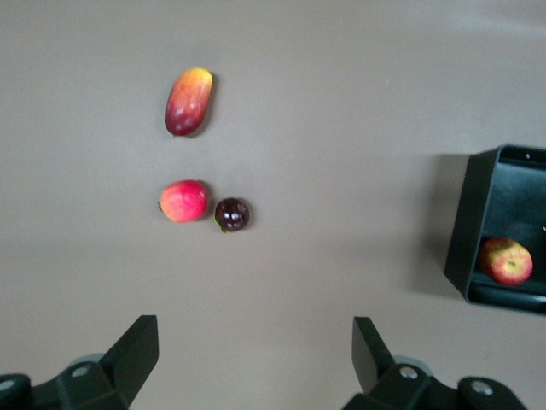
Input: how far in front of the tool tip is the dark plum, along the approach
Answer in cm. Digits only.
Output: 39.7
